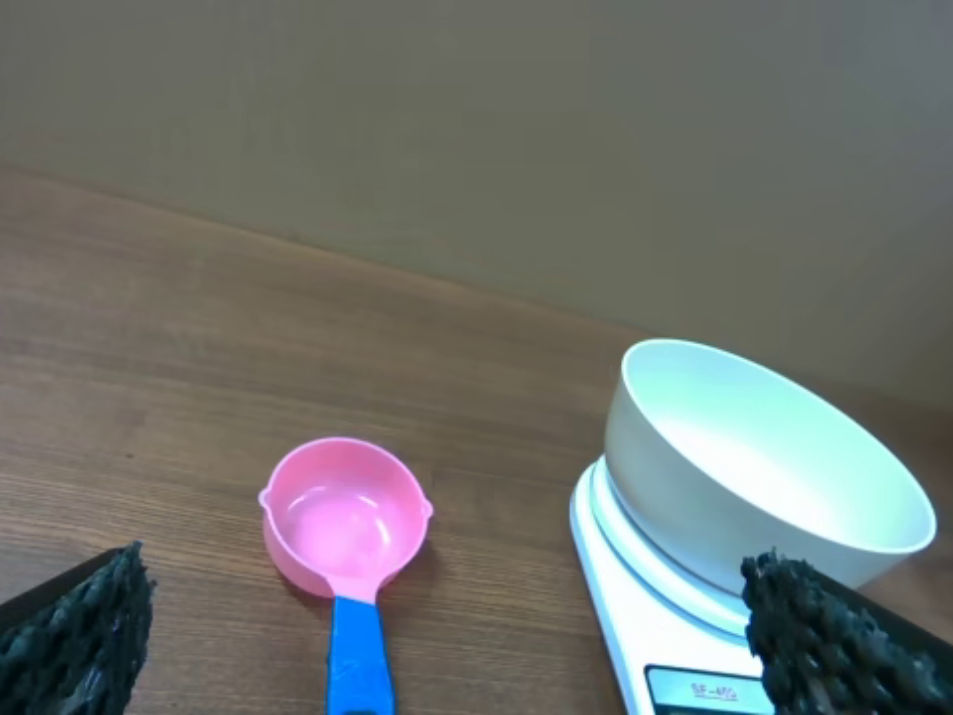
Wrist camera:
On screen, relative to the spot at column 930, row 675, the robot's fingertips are higher.
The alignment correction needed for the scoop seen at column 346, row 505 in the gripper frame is 5.9 centimeters to the left and 13.7 centimeters down.
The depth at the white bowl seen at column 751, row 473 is 40.3 centimeters.
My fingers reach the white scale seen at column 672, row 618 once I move 10.0 centimeters to the right, 17.4 centimeters down and 15.1 centimeters forward.
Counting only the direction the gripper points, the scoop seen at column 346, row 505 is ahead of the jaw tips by 18.8 centimeters.
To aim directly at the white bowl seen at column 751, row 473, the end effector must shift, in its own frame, down.
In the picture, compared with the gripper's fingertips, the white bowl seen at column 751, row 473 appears higher.
